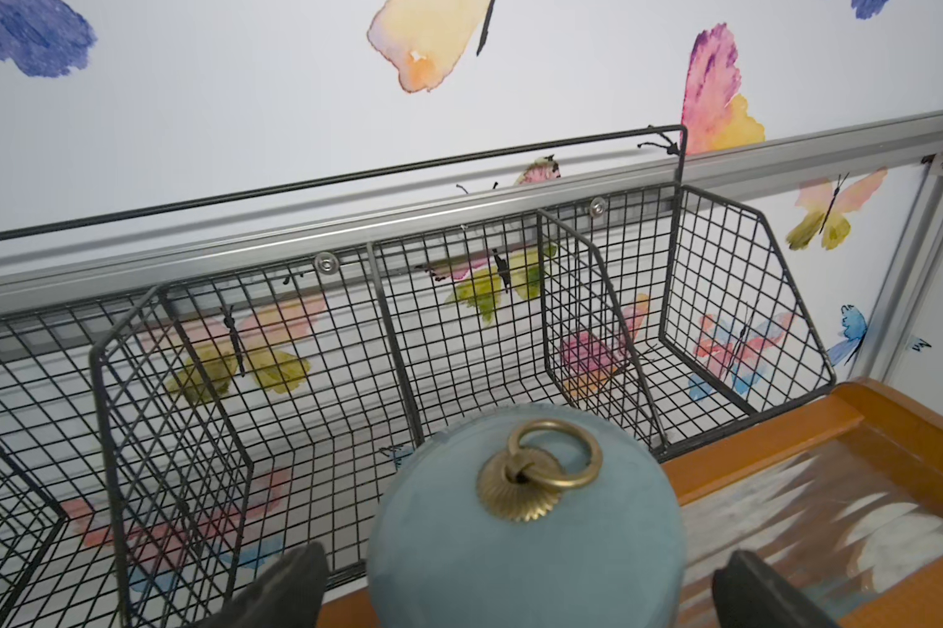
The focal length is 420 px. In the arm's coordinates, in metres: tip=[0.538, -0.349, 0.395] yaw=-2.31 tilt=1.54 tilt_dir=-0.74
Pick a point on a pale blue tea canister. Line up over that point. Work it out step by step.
Pale blue tea canister: pixel (527, 562)
Spot straight below the gripper: (516, 564)
Offset right in the image ~ 0.003 m
Offset up in the image ~ -0.002 m
Image right, in the arm's axes = (cos(yaw), sin(yaw)) = (cos(-2.31), sin(-2.31)) = (-0.674, -0.739)
Image up, in the arm's axes = (-sin(yaw), cos(yaw)) = (0.739, -0.674)
Move = offset right * image right + offset up * image up = 0.003 * (-0.674, -0.739) + (-0.002) * (0.739, -0.674) = (-0.004, -0.001) m
Goal = tip + move = (0.538, -0.349) + (-0.004, -0.001) = (0.534, -0.350) m
Length of the move = sqrt((-0.004)**2 + (-0.001)**2) = 0.004 m
Lined up already (within 0.02 m)? 0.004 < 0.02, so yes
